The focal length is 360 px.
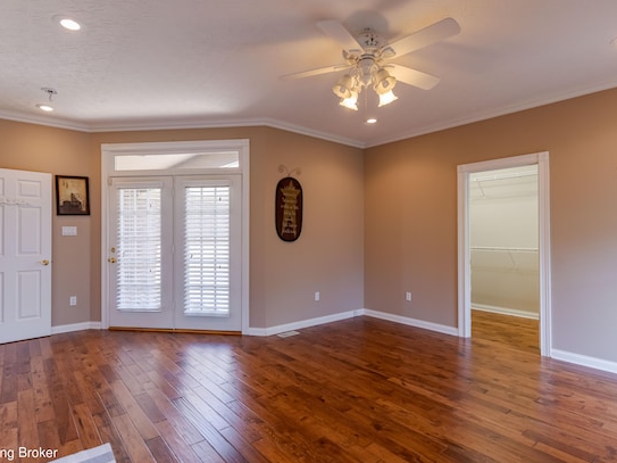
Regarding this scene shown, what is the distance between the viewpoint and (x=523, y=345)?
13.7 ft

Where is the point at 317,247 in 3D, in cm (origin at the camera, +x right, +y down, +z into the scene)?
(12, 22, 502)

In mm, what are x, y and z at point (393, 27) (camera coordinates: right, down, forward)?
(575, -1382, 2467)

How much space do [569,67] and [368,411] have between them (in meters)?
3.25

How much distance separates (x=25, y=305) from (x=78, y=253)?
0.81 m

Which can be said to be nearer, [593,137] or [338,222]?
[593,137]

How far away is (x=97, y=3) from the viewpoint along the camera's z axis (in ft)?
7.07

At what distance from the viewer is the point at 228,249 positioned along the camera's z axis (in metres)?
4.45

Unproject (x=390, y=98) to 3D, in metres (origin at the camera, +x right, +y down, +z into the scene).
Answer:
(0.58, -0.95, 2.58)

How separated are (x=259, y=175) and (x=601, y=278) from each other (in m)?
3.67

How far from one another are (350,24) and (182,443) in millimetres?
2874

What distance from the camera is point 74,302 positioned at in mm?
4451

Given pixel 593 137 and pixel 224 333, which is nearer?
pixel 593 137

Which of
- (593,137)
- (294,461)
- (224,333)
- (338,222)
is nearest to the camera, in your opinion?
(294,461)

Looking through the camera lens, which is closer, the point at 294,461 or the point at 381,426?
the point at 294,461

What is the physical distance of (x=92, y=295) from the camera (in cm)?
454

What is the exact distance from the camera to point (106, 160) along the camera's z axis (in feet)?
14.9

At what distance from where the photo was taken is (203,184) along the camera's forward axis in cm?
447

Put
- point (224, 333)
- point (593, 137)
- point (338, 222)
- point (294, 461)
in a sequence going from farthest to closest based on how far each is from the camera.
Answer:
point (338, 222), point (224, 333), point (593, 137), point (294, 461)

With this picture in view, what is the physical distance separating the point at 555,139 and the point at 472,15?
2.06 meters

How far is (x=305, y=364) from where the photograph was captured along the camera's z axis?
3.48 meters

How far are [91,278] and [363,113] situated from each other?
13.1 feet

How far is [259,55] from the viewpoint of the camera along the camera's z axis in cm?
283
